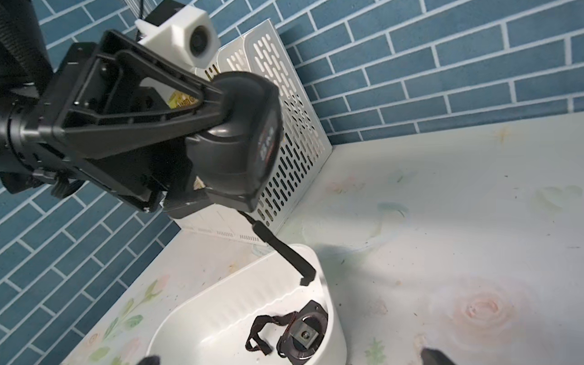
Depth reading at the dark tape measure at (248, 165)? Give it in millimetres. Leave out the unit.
163
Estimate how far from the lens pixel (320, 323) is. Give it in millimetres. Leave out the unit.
328
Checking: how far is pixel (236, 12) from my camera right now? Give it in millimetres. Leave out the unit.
645
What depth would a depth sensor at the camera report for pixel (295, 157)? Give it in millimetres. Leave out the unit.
586
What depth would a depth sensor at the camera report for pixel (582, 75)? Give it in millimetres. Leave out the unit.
419
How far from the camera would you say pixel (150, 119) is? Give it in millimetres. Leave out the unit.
159
